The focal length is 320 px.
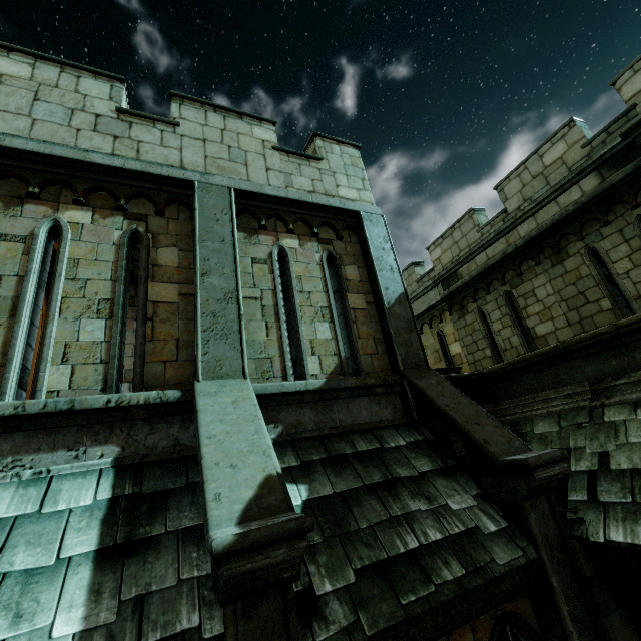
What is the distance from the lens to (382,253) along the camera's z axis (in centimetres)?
637

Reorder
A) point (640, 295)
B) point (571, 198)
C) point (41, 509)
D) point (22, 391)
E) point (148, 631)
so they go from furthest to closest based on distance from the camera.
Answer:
point (571, 198)
point (640, 295)
point (22, 391)
point (41, 509)
point (148, 631)

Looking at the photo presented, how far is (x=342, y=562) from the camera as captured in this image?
2969 mm

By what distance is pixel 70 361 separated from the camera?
380 centimetres

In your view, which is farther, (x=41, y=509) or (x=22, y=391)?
(x=22, y=391)

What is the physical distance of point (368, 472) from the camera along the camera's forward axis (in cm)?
398

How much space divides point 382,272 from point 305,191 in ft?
7.26

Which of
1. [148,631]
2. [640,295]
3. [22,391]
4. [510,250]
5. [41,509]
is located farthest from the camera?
[510,250]

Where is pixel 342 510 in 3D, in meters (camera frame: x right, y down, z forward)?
(0.23, 2.04, 3.45)

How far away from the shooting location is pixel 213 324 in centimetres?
441

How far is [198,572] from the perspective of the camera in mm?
2676

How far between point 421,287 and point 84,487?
11.0 meters

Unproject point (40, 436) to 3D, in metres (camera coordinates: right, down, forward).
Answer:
(-2.96, 1.22, 3.39)

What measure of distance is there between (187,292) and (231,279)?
2.17 ft

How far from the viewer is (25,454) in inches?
129

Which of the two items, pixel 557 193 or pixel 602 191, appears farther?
pixel 557 193

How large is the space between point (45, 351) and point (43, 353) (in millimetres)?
28

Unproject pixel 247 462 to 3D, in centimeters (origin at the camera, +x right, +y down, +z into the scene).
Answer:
(-69, 134, 303)

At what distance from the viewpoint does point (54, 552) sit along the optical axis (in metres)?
2.61

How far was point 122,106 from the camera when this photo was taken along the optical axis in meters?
5.50

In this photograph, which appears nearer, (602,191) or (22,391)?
(22,391)

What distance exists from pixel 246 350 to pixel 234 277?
3.63ft

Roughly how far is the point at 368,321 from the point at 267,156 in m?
3.76
